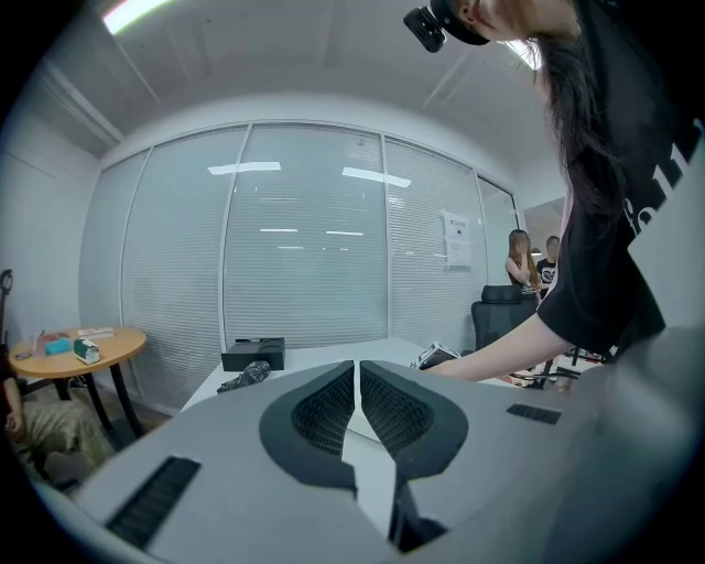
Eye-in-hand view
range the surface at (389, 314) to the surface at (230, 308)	974 mm
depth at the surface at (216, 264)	827 mm
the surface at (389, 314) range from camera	1040 mm
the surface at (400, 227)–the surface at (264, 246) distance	869 mm
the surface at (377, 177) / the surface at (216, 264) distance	1186 mm
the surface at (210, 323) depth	814 mm
